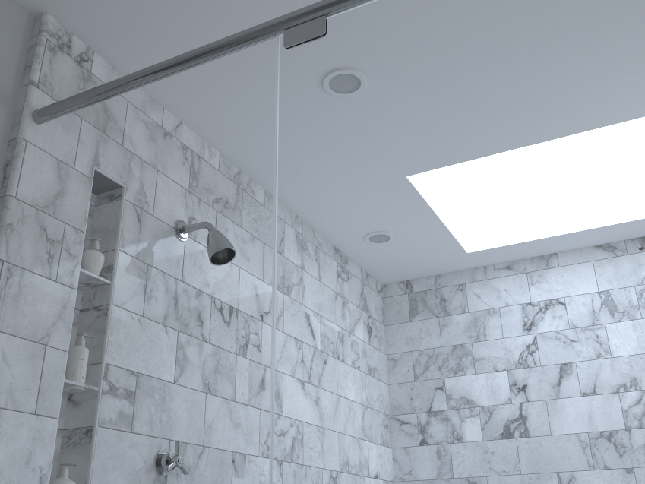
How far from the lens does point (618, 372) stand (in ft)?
16.8

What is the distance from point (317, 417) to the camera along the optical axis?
5.06m

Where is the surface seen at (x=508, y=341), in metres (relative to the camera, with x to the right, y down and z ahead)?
(1.55, 0.83, 5.62)

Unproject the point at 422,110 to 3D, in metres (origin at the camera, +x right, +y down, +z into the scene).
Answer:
(0.82, -1.09, 5.55)

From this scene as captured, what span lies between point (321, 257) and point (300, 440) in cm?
172

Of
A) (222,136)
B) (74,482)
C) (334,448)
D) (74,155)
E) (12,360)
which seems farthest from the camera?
(222,136)

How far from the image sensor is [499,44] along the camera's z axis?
5.29m

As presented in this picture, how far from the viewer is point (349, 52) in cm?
560

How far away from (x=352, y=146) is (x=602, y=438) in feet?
9.78

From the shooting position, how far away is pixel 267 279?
5.52 metres

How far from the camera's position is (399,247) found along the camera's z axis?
20.0 ft

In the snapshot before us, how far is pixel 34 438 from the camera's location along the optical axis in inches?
167

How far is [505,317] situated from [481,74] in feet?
6.68

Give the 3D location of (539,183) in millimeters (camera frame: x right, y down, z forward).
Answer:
(1967, -530, 6086)

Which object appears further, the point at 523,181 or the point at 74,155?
the point at 523,181

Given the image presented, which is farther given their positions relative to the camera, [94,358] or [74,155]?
[74,155]

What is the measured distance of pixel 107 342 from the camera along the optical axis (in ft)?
15.6

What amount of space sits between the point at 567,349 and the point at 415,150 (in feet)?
6.66

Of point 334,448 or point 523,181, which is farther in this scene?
point 523,181

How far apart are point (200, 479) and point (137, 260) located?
1.75m

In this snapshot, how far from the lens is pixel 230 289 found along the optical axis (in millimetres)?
5313

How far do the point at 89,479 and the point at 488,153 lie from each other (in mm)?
3805

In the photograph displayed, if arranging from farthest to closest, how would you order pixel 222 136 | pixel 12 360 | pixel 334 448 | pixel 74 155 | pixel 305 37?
pixel 222 136
pixel 74 155
pixel 334 448
pixel 12 360
pixel 305 37
